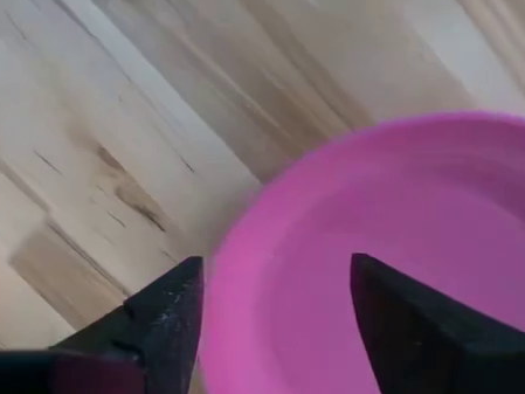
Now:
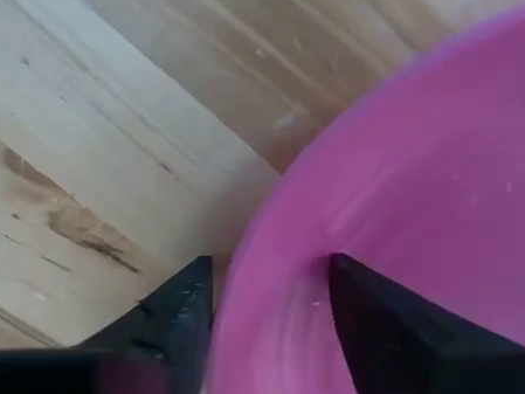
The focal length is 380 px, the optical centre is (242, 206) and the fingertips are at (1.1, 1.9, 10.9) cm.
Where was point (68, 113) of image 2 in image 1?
[140, 131]
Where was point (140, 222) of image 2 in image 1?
[171, 200]
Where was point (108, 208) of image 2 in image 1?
[154, 189]
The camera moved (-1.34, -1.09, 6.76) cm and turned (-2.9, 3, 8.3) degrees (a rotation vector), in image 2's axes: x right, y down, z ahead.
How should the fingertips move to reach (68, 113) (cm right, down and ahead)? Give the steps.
Match in image 1: (140, 131)
Lens distortion: small
Corrected for the turn = (140, 131) rotated by (2.9, -3, -8.3) degrees = (106, 127)
Parallax in x = 106 - 68 = 38 px
Pixels from centre = 106 - 242 = -136 px
Depth = (focal length * move right - pixels from centre * move ahead) / parallax = (380 * (-1.34) - (-136) * 6.76) / 38 = (-509.2 - (-919.36)) / 38 = 410.16 / 38 = 10.8 cm
Right of the camera = (x - centre x) * depth / focal length = (68 - 242) * 10.8 / 380 = -4.9 cm
Down from the camera = (y - centre y) * depth / focal length = (113 - 206) * 10.8 / 380 = -2.6 cm
Offset = (right, down, depth) - fingertips = (-4.9, -2.6, 10.8) - (1.1, 1.9, 10.9) = (-6.0, -4.5, -0.1) cm
Between the fingers? no
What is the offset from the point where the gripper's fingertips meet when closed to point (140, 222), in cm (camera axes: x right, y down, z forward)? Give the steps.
Match in image 1: (171, 200)
Lens distortion: small
Corrected for the turn = (171, 200) rotated by (2.9, -3, -8.3) degrees = (149, 193)
Parallax in y = 193 - 222 = -29 px
Pixels from centre = 193 - 206 = -13 px
Depth = (focal length * move down - pixels from centre * move ahead) / parallax = (380 * (-1.09) - (-13) * 6.76) / (-29) = (-414.2 - (-87.88)) / (-29) = -326.32 / (-29) = 11.3 cm
Right of the camera = (x - centre x) * depth / focal length = (140 - 242) * 11.3 / 380 = -3.0 cm
Down from the camera = (y - centre y) * depth / focal length = (222 - 206) * 11.3 / 380 = 0.5 cm
Offset = (right, down, depth) - fingertips = (-3.0, 0.5, 11.3) - (1.1, 1.9, 10.9) = (-4.1, -1.4, 0.4) cm
Between the fingers? maybe
